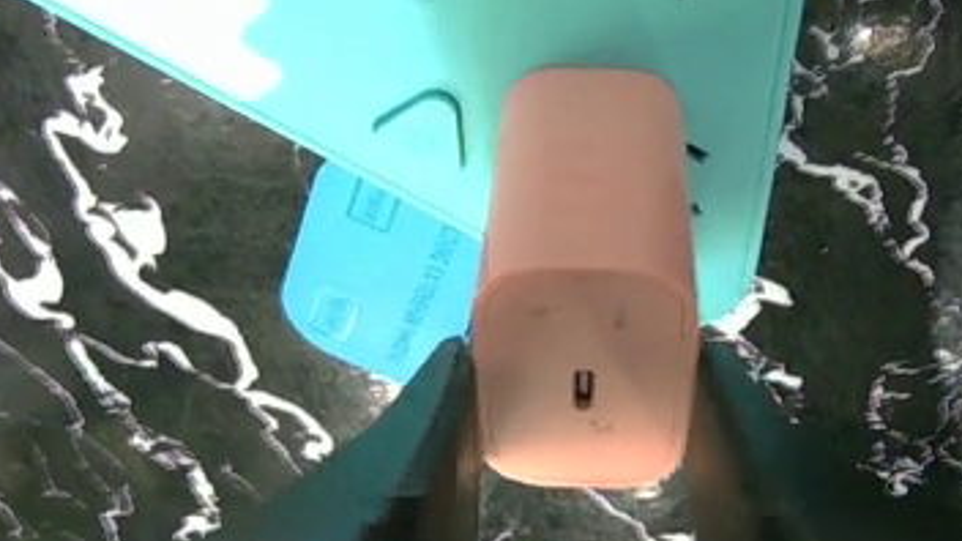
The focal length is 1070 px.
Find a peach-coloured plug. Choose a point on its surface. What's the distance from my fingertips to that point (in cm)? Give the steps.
Where the fingertips would meet: at (585, 361), depth ≈ 14.9 cm
Peach-coloured plug: at (583, 312), depth ≈ 12.5 cm
Ahead = object depth - fingertip depth = 12.5 - 14.9 = -2.4 cm
Right of the fingertips ≈ 0.0 cm
Down from the fingertips ≈ -0.9 cm
Distance = √(ahead² + right² + down²) = √((-2.4)² + 0.0² + (-0.9)²) = 2.6 cm
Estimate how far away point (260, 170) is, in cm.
23.0
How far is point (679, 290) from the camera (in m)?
0.122
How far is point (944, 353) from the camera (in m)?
0.222
